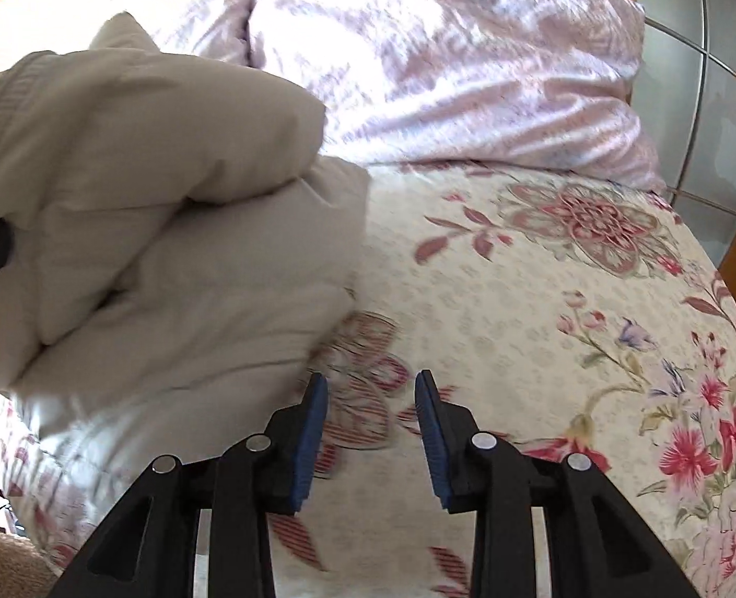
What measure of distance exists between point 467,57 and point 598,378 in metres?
0.33

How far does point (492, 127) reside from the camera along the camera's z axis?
29.1cm

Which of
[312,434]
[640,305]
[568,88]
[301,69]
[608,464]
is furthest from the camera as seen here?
[301,69]

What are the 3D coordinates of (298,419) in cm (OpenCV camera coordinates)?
(-2.1, 3.6, 8.9)

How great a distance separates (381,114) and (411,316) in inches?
10.08

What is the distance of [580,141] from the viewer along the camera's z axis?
26.6 cm

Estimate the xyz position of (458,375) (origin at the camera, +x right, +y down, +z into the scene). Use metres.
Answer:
(0.047, 0.040, 0.159)

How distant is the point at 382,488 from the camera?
0.406 feet

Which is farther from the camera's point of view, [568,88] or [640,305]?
[568,88]

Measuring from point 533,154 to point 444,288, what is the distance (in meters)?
0.22

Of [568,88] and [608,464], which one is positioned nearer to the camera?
[608,464]

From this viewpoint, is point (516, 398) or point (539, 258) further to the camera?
point (539, 258)

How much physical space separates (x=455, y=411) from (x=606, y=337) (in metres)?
0.14

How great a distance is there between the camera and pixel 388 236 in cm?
24.6

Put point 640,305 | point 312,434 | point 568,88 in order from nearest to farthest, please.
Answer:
point 312,434 < point 640,305 < point 568,88

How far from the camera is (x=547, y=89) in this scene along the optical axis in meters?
0.25

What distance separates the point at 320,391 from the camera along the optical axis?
4.16 inches

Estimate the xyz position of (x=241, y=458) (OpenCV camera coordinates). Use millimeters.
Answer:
(-32, 40, 69)

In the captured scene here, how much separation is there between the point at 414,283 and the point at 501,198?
14.2cm

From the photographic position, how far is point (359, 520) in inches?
4.50

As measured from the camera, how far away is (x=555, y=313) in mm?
177

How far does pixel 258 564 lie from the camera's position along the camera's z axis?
41 millimetres

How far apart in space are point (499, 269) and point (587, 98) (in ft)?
0.86
